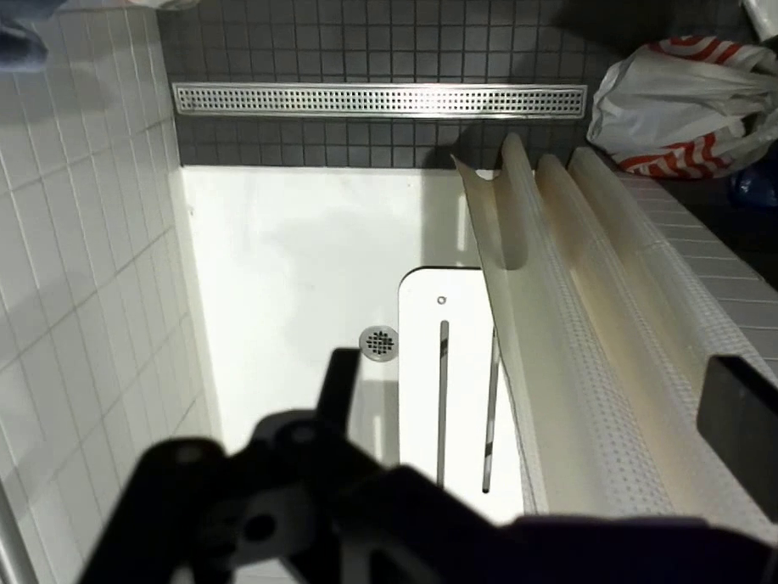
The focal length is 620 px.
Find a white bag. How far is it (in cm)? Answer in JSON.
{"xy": [701, 98], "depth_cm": 131.0}
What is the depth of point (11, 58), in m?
0.731
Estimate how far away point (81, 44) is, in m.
1.156
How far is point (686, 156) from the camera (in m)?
1.412
